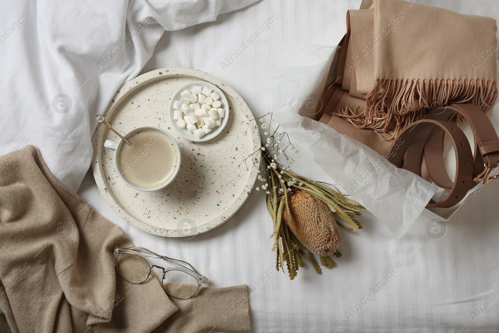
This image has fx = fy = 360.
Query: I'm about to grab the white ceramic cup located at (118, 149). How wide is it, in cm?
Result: 10.9 cm
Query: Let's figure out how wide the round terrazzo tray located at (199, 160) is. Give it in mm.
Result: 257 mm
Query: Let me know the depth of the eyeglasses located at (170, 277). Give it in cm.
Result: 55.0 cm
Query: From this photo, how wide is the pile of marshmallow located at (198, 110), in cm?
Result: 7.3 cm
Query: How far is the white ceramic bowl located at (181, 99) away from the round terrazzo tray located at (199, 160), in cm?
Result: 9.7 cm
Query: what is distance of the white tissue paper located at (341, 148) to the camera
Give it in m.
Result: 0.475 m
